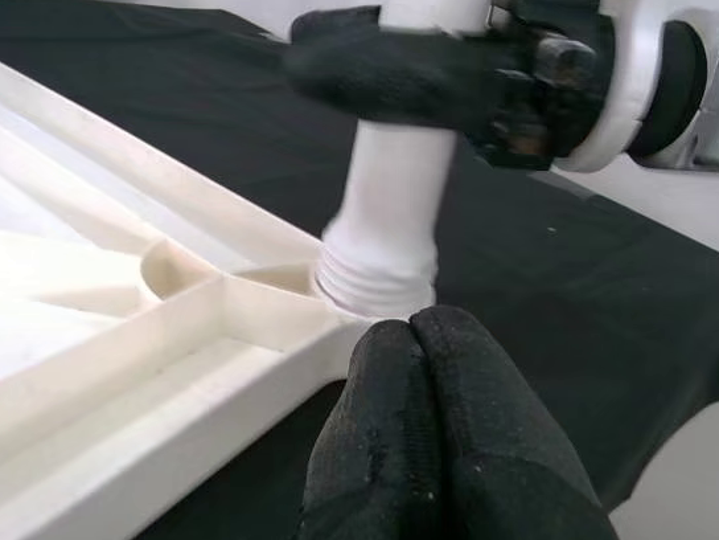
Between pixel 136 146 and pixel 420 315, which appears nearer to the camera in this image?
pixel 420 315

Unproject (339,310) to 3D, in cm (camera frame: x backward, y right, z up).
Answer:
(-22.7, -0.9, -1.7)

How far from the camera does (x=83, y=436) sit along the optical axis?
0.619ft

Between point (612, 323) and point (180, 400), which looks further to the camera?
point (612, 323)

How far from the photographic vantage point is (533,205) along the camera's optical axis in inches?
19.00

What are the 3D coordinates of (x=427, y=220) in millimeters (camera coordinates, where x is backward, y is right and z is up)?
(-220, 28, 20)

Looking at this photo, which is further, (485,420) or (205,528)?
(205,528)

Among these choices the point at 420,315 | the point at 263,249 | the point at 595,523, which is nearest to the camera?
the point at 595,523

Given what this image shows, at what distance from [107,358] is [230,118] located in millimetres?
372

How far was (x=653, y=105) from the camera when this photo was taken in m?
0.189

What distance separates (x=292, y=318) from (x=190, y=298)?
43 millimetres

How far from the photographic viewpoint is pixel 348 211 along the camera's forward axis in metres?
0.225

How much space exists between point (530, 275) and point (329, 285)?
19.4 cm

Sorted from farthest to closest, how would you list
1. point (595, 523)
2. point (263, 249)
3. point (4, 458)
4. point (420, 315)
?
point (263, 249)
point (4, 458)
point (420, 315)
point (595, 523)

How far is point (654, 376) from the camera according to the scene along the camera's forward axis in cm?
30.3

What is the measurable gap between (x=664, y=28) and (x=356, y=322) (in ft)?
0.516

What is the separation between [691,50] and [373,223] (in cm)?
13.1

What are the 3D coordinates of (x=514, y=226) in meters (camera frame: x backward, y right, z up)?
(-0.436, 0.127, 0.035)

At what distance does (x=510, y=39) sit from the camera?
18.5 centimetres

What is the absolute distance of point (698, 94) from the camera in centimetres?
19.1

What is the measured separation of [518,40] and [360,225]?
9.0cm

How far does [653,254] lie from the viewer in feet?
1.463

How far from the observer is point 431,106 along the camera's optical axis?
0.168m
